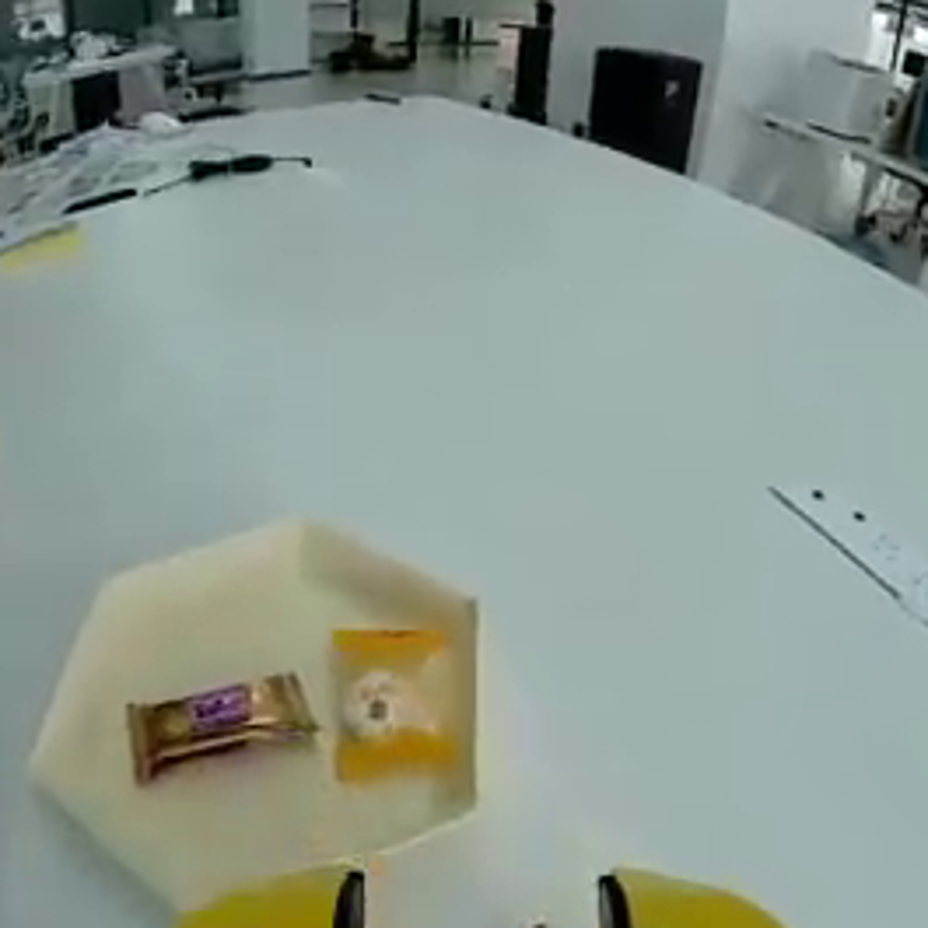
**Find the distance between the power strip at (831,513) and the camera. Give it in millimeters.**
481 millimeters

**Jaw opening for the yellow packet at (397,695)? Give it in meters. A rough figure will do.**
0.05 meters

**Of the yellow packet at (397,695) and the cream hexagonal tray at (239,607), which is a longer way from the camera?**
The cream hexagonal tray

